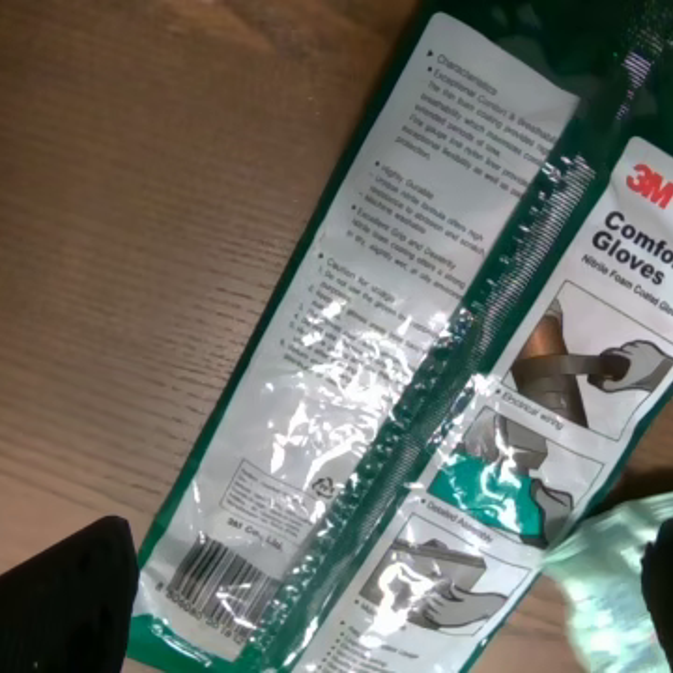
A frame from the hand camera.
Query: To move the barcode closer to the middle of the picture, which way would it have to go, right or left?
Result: right
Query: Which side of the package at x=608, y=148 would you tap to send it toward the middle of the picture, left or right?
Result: right
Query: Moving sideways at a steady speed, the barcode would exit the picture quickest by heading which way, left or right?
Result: left
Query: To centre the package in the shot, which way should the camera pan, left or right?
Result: right
